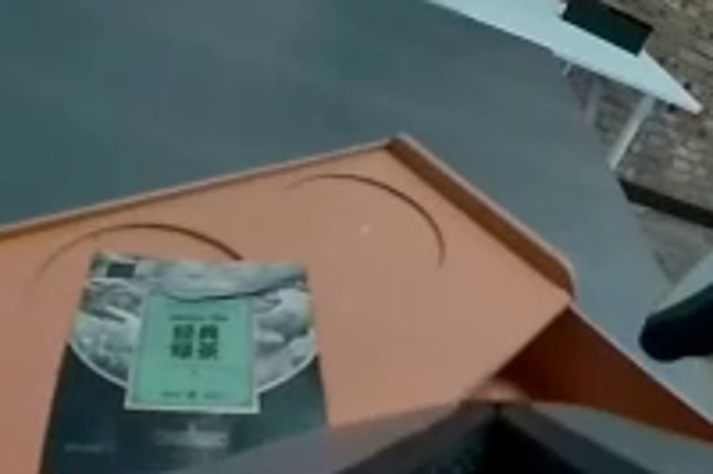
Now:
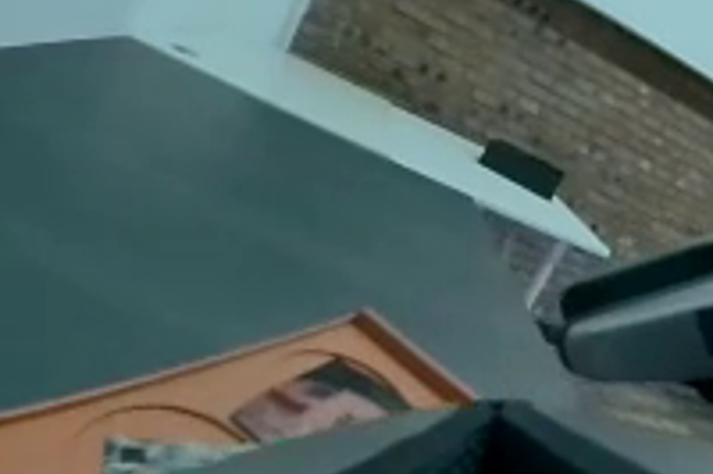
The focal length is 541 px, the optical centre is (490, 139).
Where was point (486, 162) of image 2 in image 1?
[570, 18]
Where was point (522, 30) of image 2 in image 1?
out of view
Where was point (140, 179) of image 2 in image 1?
[194, 42]
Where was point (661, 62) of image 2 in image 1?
out of view
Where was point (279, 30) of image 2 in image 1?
out of view
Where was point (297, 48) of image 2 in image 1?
out of view
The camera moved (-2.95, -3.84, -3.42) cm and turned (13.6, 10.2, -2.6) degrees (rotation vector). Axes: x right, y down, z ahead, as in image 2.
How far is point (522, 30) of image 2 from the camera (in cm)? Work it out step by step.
In image 1: out of view, so can't triangulate
Depth ≈ 189.3 cm
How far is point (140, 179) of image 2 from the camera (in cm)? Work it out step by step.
In image 1: (194, 42)
Lens distortion: too large to triangulate
Depth ≈ 47.1 cm
